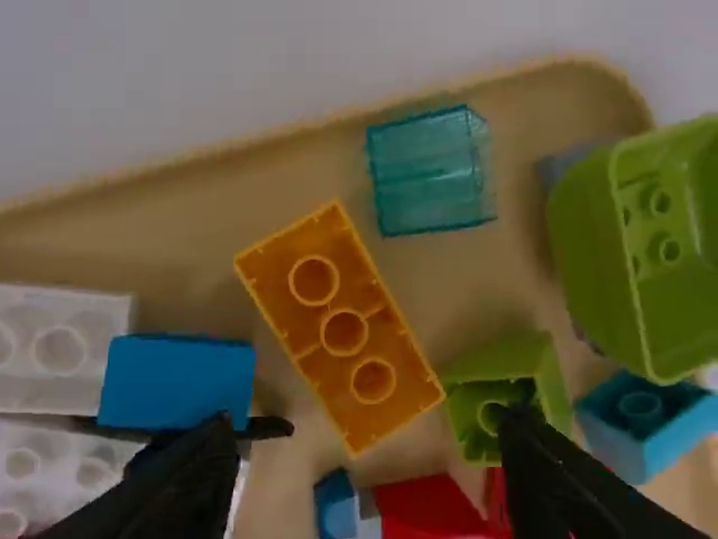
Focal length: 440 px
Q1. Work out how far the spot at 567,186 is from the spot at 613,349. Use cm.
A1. 4.8cm

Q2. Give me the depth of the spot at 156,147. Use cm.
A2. 12.6cm

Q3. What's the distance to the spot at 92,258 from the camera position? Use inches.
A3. 4.9in

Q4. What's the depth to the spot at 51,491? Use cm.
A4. 10.9cm

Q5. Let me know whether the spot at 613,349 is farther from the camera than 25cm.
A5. no

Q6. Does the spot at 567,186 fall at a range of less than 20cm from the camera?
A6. yes

